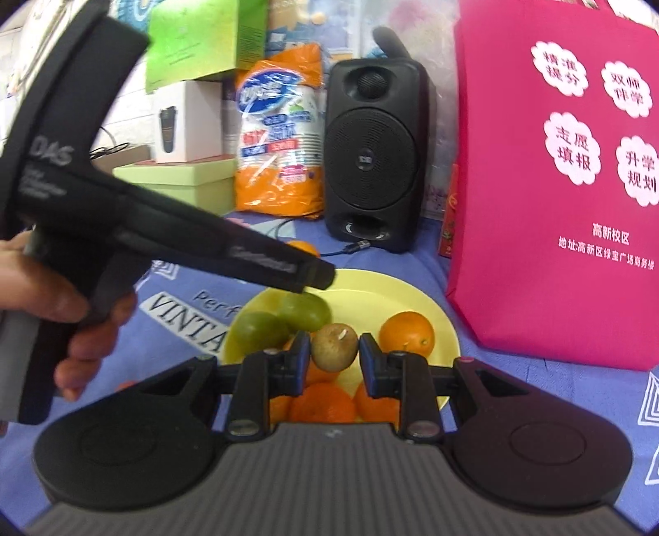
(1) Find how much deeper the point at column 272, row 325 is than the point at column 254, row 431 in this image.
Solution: Roughly 17.1 cm.
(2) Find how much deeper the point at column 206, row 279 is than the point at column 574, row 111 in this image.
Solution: Roughly 13.3 cm.
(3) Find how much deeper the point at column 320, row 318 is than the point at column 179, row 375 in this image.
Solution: Roughly 16.0 cm.
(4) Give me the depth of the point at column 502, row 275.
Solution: Roughly 21.3 cm.
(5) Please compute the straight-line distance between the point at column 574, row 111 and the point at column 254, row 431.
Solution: Roughly 34.3 cm.
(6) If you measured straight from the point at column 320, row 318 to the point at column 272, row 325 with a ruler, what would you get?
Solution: Roughly 3.8 cm.
